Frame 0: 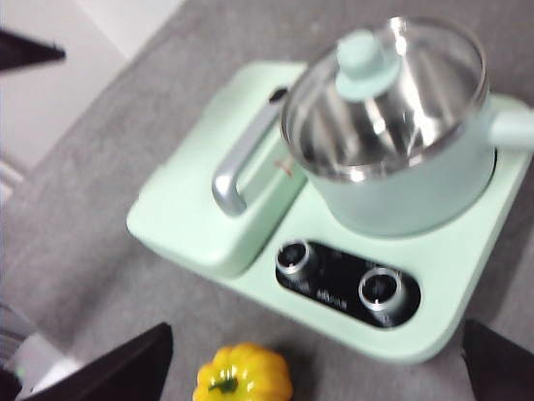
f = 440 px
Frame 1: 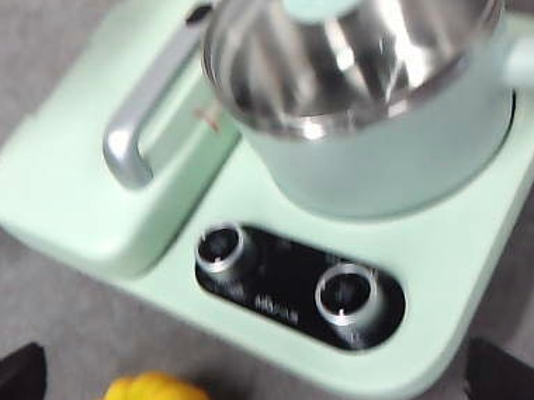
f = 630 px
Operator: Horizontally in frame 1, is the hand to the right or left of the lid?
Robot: left
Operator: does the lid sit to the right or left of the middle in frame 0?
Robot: right
